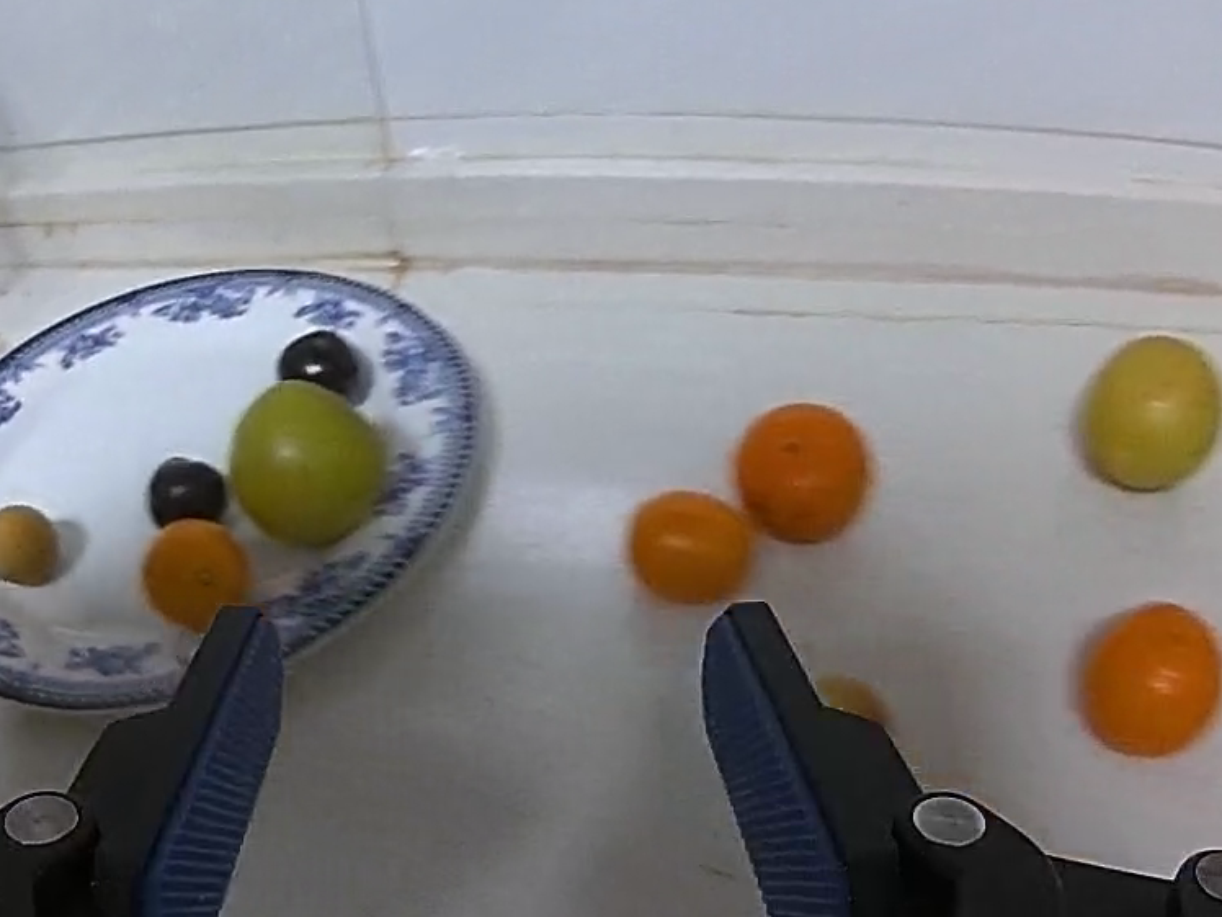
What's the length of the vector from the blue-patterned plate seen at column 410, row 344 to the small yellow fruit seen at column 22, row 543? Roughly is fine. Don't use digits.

Sixteen centimetres

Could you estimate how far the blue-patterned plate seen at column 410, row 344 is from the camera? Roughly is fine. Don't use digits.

Thirty-seven centimetres

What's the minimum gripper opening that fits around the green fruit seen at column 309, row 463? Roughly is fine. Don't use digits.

Five centimetres

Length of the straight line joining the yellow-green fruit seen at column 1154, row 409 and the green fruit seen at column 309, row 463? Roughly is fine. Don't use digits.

Twenty-six centimetres

